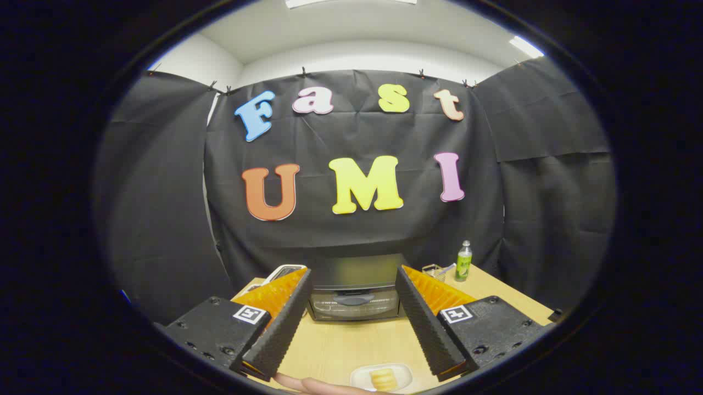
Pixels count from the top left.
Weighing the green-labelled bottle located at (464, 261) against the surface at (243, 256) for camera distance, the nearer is the green-labelled bottle located at (464, 261).
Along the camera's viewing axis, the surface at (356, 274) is 49.8 cm out.
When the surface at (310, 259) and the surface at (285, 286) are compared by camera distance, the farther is the surface at (310, 259).
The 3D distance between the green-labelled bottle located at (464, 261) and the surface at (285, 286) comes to 70.1 cm.
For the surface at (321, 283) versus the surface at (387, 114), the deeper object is the surface at (387, 114).
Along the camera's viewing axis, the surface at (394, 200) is 84.0 cm out.
